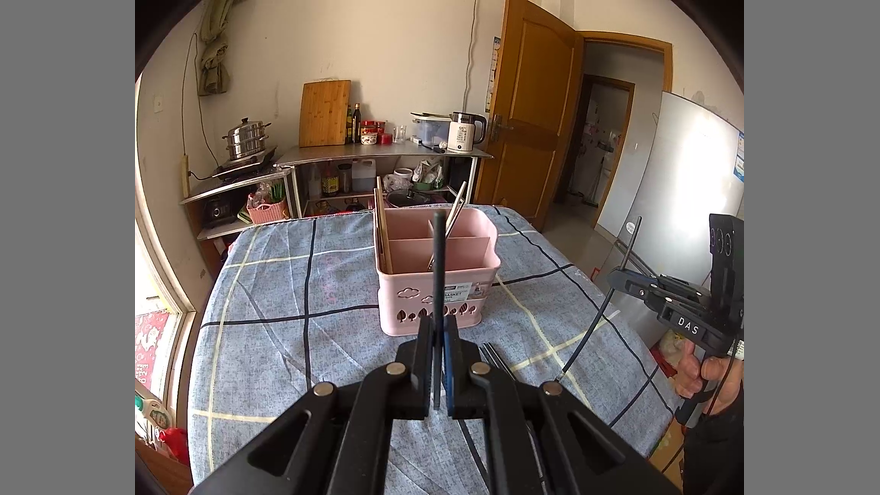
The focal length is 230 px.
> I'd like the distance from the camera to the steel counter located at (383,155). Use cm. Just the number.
105.7
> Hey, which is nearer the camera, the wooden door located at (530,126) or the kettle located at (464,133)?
kettle
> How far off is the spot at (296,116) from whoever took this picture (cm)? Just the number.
107.0
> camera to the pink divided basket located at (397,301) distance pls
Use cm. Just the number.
26.8
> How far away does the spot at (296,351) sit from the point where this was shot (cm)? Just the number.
25.1
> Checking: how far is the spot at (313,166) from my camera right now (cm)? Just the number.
118.2
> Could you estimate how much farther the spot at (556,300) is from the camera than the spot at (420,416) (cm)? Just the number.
31.7
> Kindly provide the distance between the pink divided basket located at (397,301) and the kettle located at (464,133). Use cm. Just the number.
115.2
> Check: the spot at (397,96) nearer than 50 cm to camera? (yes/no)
No
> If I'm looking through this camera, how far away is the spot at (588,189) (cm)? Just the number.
316.6
